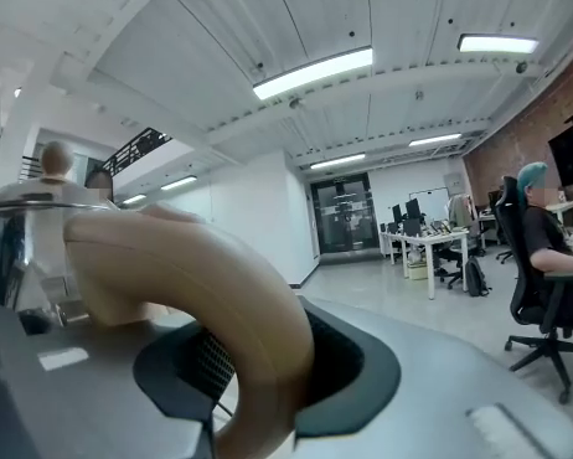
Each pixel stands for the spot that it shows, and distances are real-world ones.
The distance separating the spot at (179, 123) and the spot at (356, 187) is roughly 4.42 metres.
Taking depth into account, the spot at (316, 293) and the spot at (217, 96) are 3.40 metres apart.
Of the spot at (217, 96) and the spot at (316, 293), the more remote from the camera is the spot at (316, 293).
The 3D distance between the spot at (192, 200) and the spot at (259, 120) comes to 2.98 metres.
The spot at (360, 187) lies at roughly 4.89 metres from the camera.
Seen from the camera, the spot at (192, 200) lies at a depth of 4.48 metres.
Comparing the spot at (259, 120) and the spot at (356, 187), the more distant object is the spot at (356, 187).
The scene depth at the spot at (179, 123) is 2.28 metres.
